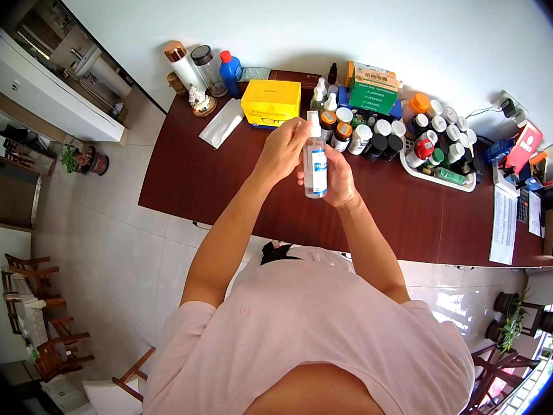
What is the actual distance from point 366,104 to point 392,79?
0.335ft

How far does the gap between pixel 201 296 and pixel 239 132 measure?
0.492 metres

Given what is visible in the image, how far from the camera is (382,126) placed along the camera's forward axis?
1.605 feet

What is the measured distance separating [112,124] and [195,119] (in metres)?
1.465

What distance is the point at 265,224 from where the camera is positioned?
584 mm

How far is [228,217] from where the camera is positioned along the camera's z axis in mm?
307

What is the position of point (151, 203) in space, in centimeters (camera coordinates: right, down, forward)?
(-40.4, -0.9, 60.6)

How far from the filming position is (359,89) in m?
0.413

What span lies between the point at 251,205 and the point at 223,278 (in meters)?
0.125

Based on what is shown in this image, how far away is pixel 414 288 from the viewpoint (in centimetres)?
121.9

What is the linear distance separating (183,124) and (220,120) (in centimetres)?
14.1

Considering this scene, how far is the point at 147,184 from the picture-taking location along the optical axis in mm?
621

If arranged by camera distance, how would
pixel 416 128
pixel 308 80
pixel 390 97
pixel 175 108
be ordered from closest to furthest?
1. pixel 390 97
2. pixel 416 128
3. pixel 308 80
4. pixel 175 108

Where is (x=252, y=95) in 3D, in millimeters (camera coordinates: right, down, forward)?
(-62, -285, 490)

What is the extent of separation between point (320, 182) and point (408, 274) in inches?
53.03

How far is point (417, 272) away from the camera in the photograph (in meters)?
1.254

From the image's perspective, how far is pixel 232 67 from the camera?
1.735 ft

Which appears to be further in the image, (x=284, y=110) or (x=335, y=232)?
(x=335, y=232)

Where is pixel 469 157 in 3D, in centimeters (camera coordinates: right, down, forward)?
(59.9, -14.6, 43.9)

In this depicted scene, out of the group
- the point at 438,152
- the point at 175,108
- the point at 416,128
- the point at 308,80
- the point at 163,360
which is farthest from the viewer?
the point at 175,108

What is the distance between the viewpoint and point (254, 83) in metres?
0.511

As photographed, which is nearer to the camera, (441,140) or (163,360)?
(163,360)
